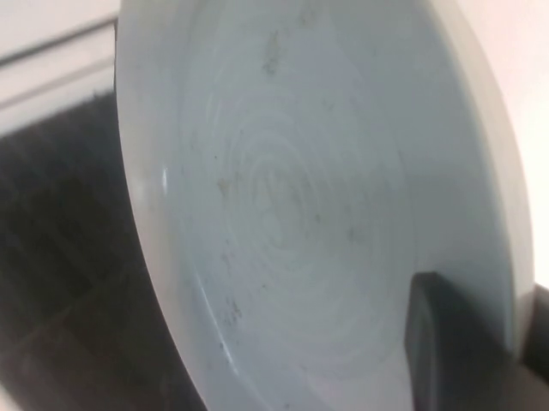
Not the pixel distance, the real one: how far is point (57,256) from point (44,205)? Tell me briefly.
roughly 5.6 cm
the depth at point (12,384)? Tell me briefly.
42.4 cm from the camera.
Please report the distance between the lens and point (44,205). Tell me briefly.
Around 50.7 cm.
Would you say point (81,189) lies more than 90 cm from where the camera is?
Nope.
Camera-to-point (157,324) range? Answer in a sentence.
It's about 47.9 cm away.
